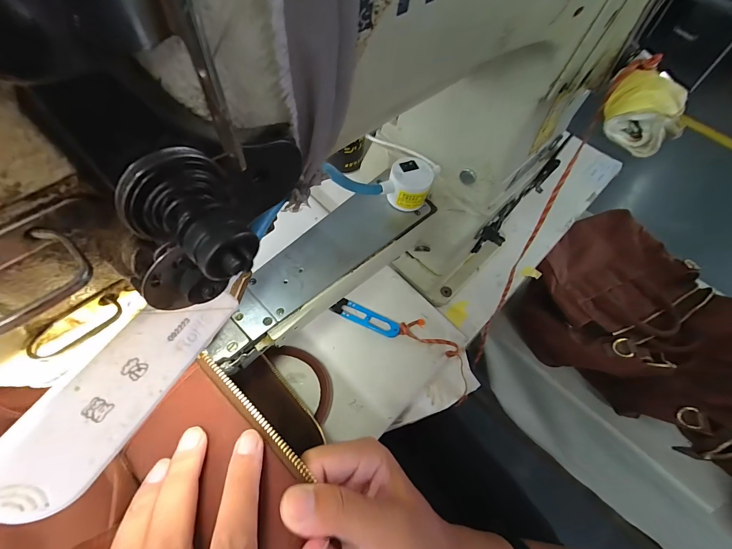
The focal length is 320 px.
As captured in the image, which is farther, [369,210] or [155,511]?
[369,210]

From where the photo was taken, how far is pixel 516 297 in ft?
1.996

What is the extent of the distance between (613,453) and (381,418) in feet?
1.829

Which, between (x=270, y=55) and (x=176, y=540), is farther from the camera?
(x=176, y=540)

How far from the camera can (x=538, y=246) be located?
0.486m

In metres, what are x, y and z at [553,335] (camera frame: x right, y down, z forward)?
(0.326, 0.105, 0.554)

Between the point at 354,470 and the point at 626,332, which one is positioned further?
the point at 626,332

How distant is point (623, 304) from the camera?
0.572 meters

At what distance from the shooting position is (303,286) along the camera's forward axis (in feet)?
0.803

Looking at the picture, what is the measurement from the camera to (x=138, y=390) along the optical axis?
0.097 meters

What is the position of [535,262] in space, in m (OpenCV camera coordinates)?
(0.246, -0.018, 0.462)

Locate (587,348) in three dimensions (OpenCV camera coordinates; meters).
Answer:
(0.364, 0.122, 0.524)

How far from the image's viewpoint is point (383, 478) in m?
0.207

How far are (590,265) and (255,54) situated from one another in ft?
2.349

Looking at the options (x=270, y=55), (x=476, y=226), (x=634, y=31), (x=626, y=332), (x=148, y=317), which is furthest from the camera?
(x=626, y=332)

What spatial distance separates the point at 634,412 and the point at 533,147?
20.21 inches

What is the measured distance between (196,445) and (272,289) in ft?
0.353

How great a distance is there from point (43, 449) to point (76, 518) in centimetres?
19.4

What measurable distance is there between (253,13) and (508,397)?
2.679ft

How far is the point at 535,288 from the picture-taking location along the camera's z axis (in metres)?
0.590

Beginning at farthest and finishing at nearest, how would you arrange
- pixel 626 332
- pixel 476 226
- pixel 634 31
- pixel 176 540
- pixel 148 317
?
pixel 626 332 > pixel 476 226 > pixel 634 31 > pixel 176 540 > pixel 148 317

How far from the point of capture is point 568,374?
58.4cm

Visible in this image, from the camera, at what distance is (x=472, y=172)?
10.90 inches
